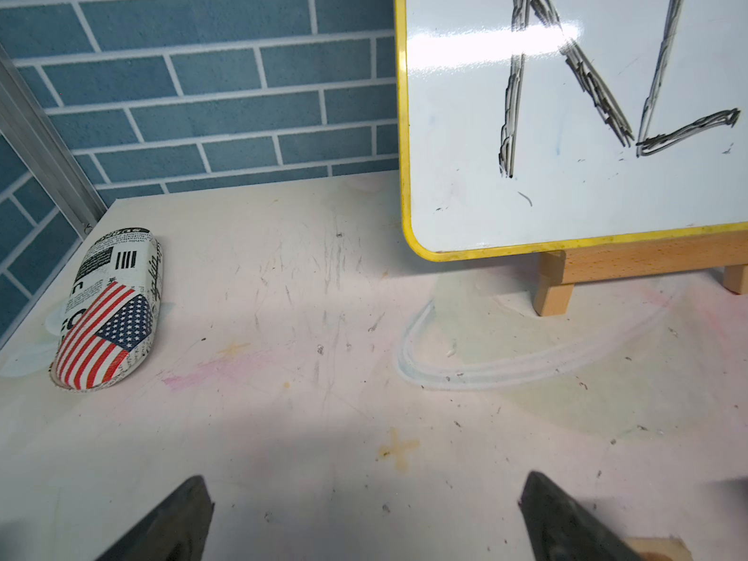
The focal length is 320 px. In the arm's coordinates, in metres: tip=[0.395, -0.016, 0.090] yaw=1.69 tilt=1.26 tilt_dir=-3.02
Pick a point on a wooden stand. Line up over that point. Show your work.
Wooden stand: pixel (742, 251)
Spot straight below the gripper: (370, 539)
Offset right in the picture ≈ 0.238 m
Offset up in the picture ≈ 0.128 m
Picture right, in the arm's axes = (cos(yaw), sin(yaw)) = (cos(1.69), sin(1.69)) = (-0.119, 0.993)
Picture up, in the arm's axes = (-sin(yaw), cos(yaw)) = (-0.993, -0.119)
Move = offset right × picture right + offset up × picture up = 0.238 × (-0.119, 0.993) + 0.128 × (-0.993, -0.119) = (-0.155, 0.221) m
New position = tip + move = (0.395, -0.016) + (-0.155, 0.221) = (0.240, 0.205) m
Length of the move = √((-0.155)² + 0.221²) = 0.270 m
Lined up already (within 0.02 m)? 0.270 ≥ 0.02, so no
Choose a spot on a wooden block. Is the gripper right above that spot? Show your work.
Wooden block: pixel (742, 279)
Spot straight below the gripper: (370, 539)
Offset right in the picture ≈ 0.281 m
Offset up in the picture ≈ 0.145 m
Picture right, in the arm's axes = (cos(yaw), sin(yaw)) = (cos(1.69), sin(1.69)) = (-0.119, 0.993)
Picture up, in the arm's axes = (-sin(yaw), cos(yaw)) = (-0.993, -0.119)
Move = offset right × picture right + offset up × picture up = 0.281 × (-0.119, 0.993) + 0.145 × (-0.993, -0.119) = (-0.177, 0.262) m
New position = tip + move = (0.395, -0.016) + (-0.177, 0.262) = (0.218, 0.246) m
Length of the move = √((-0.177)² + 0.262²) = 0.316 m
Lined up (within 0.02 m)? 0.316 ≥ 0.02, so no
